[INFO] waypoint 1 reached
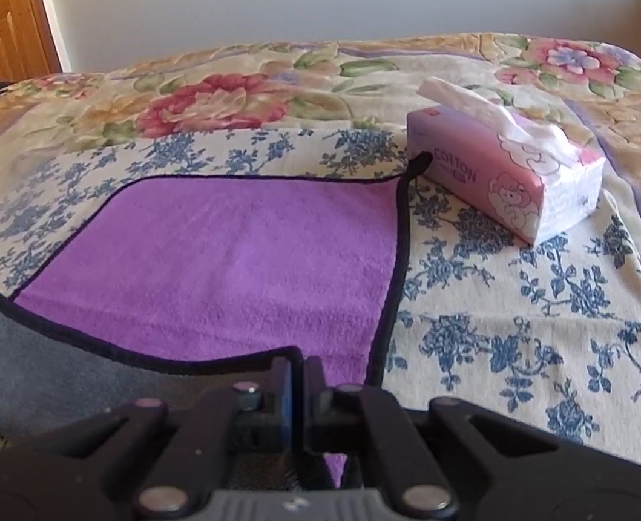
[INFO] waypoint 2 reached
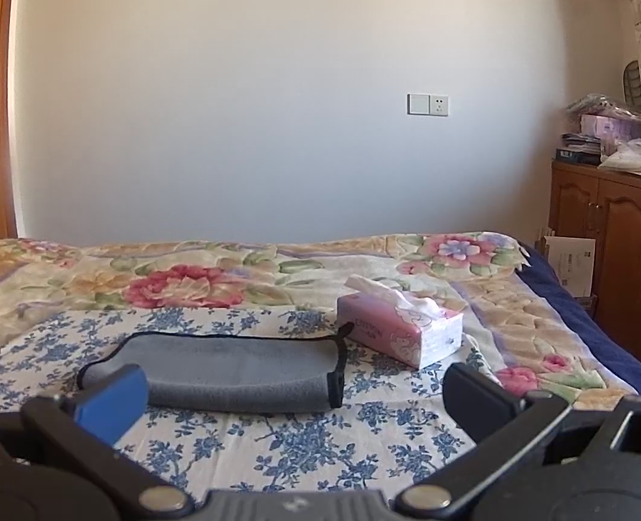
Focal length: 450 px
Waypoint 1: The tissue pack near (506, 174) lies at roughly 293 millimeters from the camera.
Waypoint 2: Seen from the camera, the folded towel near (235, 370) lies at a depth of 509 millimeters.
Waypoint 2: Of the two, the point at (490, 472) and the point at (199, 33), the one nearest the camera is the point at (490, 472).
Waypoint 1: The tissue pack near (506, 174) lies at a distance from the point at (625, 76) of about 591 millimeters.
